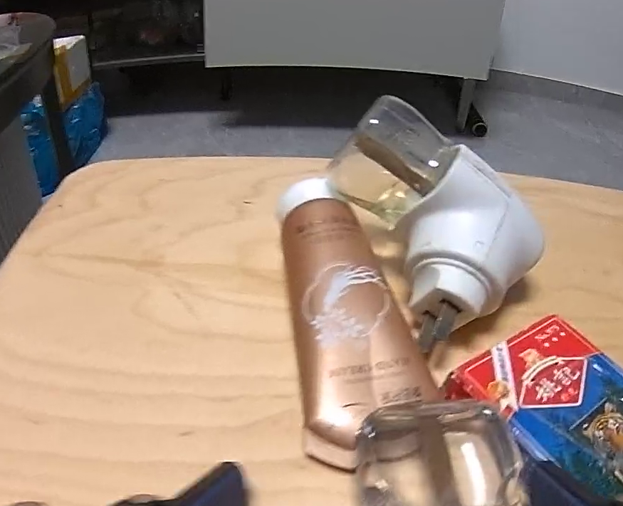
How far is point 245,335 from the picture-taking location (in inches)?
8.35

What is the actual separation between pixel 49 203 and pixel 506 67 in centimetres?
156.6

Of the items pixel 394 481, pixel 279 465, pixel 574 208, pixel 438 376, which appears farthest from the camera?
pixel 574 208

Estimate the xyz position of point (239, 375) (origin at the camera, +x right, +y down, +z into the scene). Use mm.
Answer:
(-28, 45, 196)

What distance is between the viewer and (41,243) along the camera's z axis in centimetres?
26.6

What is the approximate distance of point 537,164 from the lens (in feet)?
3.914

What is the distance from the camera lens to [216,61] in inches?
42.68

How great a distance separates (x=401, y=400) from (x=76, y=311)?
0.488 feet

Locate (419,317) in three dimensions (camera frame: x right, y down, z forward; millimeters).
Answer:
(42, 25, 206)

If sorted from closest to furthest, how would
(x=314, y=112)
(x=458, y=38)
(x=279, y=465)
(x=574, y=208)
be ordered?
(x=279, y=465), (x=574, y=208), (x=458, y=38), (x=314, y=112)

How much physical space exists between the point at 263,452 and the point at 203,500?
0.059 meters

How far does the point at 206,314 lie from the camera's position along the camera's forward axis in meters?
0.222

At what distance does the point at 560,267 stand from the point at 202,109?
1238mm

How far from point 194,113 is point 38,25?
86.5 cm

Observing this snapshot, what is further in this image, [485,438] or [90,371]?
[90,371]

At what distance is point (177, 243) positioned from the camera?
261mm

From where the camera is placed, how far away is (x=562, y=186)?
31.9 centimetres

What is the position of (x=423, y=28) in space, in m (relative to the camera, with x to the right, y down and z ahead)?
(0.215, -0.481, 1.035)

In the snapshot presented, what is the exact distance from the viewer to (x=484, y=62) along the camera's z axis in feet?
3.515

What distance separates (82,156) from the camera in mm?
1132

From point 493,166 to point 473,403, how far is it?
1101 millimetres

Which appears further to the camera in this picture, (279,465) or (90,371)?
(90,371)
